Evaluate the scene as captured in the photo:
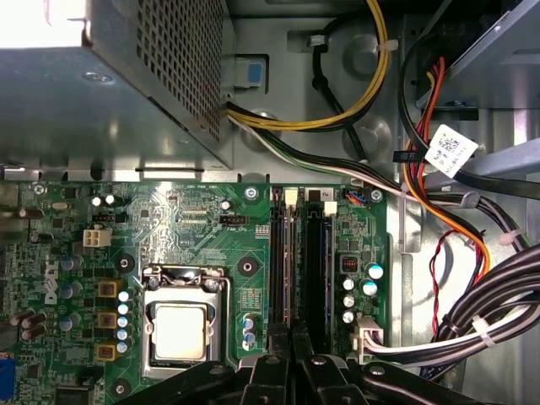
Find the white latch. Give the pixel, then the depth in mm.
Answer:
(291,197), 183 mm

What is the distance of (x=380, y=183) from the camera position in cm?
18.3

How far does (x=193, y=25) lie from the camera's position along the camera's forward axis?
0.124m

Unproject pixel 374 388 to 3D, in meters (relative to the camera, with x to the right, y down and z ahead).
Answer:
(0.029, 0.051, 0.092)

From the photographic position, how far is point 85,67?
0.067 meters

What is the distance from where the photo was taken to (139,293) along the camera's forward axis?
0.197m

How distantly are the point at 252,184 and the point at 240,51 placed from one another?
0.288 ft

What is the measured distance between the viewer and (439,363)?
0.431 feet

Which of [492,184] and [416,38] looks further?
[416,38]

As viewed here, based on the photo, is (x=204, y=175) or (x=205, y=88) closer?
(x=205, y=88)

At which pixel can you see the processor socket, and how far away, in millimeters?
[180,330], 190 millimeters

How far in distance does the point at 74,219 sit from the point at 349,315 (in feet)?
0.565

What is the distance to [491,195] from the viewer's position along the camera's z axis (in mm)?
206

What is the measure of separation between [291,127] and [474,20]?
0.089m

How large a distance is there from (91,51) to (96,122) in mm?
52

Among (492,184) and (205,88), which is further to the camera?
(205,88)

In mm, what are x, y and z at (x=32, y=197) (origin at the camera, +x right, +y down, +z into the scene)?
(-147, -5, 206)

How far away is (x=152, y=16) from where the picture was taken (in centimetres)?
8.6

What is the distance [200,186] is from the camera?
201 millimetres
